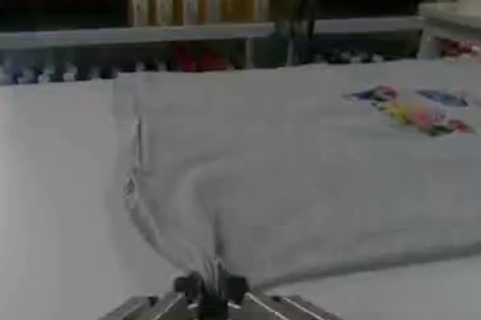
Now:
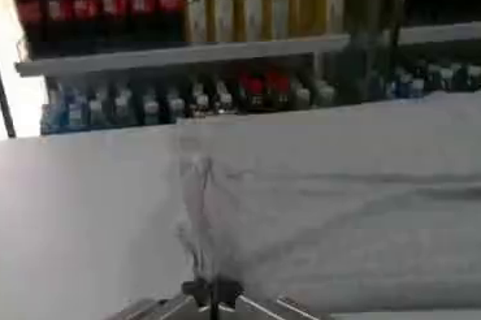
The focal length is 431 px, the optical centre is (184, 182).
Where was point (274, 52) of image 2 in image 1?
[209, 36]
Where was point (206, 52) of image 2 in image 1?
[147, 33]
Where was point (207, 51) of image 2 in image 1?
[148, 32]
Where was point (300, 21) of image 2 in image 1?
[232, 9]
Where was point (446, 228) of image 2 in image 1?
[301, 135]
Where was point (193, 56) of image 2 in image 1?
[135, 36]
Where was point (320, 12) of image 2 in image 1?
[249, 2]
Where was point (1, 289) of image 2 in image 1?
[2, 169]
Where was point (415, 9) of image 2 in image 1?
[329, 4]
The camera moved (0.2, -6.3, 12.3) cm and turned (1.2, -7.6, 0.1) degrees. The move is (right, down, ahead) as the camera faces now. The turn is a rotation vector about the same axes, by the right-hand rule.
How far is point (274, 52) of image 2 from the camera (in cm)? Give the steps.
Match in image 1: (209, 36)
Lens distortion: small
Without the rotation = (209, 36) rotated by (-1.2, 7.6, -0.1) degrees = (267, 44)
Parallax in y = 44 - 52 = -8 px, too small to triangulate
Depth by eye ≈ 114.9 cm
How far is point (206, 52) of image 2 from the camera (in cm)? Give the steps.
Match in image 1: (147, 33)
Lens distortion: small
Without the rotation = (147, 33) rotated by (-1.2, 7.6, -0.1) degrees = (204, 43)
Parallax in y = 43 - 52 = -9 px, too small to triangulate
Depth by eye ≈ 112.4 cm
